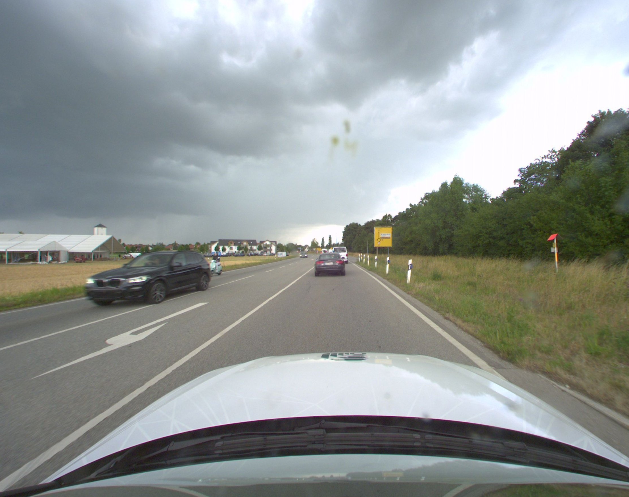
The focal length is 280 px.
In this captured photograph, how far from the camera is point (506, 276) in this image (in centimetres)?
1103

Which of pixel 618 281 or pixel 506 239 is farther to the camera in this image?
pixel 506 239

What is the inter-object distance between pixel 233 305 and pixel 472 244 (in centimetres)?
2272

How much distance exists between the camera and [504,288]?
9144 mm

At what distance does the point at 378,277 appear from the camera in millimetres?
14534

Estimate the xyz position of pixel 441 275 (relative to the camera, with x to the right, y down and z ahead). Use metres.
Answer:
(6.48, 1.33, 13.42)

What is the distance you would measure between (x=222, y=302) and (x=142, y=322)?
249 centimetres

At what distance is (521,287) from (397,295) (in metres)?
4.05

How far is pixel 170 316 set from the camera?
23.4 ft

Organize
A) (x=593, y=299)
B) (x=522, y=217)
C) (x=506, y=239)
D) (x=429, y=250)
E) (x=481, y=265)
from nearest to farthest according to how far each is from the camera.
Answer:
1. (x=593, y=299)
2. (x=481, y=265)
3. (x=522, y=217)
4. (x=506, y=239)
5. (x=429, y=250)

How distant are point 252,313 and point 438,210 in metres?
32.3

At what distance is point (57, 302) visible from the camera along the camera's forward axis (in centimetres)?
1046

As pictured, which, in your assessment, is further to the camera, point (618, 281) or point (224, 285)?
point (224, 285)

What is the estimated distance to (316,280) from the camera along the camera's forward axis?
1412 cm

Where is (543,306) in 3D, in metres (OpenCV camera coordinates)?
(5.76, 1.45, 6.38)

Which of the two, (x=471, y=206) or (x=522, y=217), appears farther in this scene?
(x=471, y=206)

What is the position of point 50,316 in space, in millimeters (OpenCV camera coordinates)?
(-6872, 1763, 7966)

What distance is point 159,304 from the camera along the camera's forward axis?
8.99 meters

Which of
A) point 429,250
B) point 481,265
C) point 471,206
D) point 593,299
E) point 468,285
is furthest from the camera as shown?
point 429,250

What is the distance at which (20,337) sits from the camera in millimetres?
5873

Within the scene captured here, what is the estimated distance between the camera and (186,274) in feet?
34.7

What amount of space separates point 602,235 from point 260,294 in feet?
51.6

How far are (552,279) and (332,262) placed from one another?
986 cm
